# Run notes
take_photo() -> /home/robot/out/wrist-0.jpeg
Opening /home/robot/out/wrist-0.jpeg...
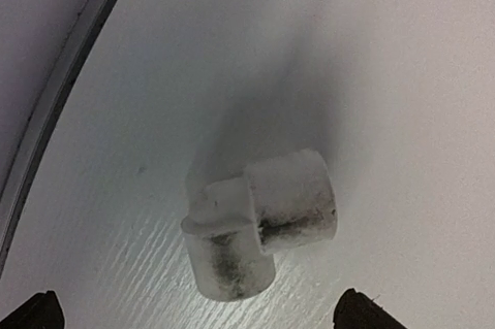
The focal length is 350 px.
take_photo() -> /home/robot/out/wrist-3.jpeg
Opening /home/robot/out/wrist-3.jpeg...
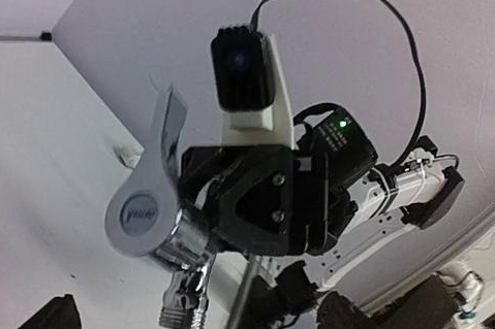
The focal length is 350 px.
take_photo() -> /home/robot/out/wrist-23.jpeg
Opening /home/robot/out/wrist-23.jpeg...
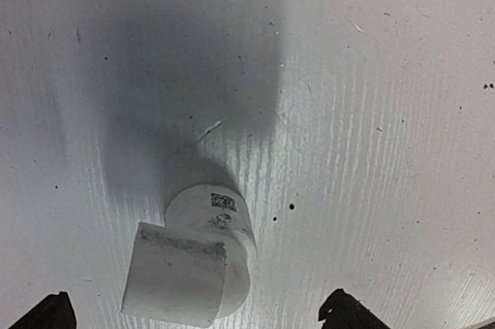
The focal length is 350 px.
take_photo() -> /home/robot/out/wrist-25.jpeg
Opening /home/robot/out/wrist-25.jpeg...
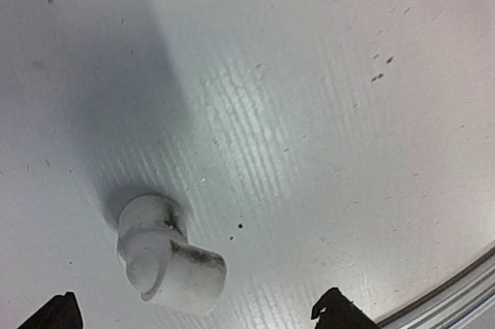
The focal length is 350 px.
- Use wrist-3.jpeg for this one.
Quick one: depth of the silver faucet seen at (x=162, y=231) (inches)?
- 5.6 in
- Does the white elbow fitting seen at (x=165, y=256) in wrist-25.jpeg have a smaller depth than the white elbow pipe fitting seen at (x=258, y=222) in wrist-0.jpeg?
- no
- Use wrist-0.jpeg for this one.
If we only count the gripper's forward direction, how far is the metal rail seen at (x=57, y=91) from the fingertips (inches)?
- 3.6 in
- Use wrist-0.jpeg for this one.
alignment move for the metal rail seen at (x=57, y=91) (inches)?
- left: 2.8 in / up: 1.5 in
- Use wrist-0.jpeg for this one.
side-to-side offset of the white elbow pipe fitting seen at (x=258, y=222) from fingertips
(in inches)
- right: 0.7 in
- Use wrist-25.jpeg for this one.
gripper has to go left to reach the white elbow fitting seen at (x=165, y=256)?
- yes
